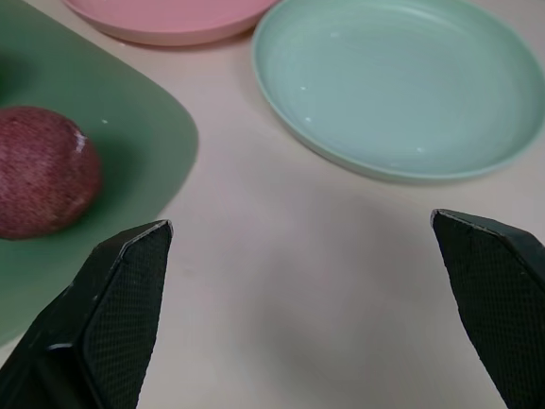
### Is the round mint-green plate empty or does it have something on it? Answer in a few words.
It is empty

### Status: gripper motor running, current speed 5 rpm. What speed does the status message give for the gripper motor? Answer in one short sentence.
The gripper motor's speed is 5 rpm.

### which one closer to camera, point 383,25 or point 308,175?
Point 308,175, it seems.

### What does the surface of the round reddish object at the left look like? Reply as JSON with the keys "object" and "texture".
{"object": "round reddish object", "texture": "speckled and shiny"}

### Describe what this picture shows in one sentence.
Two black gripper fingers are held open over a pale surface with a mint-green plate, part of a pink dish, and a round reddish object resting on something flat and green.

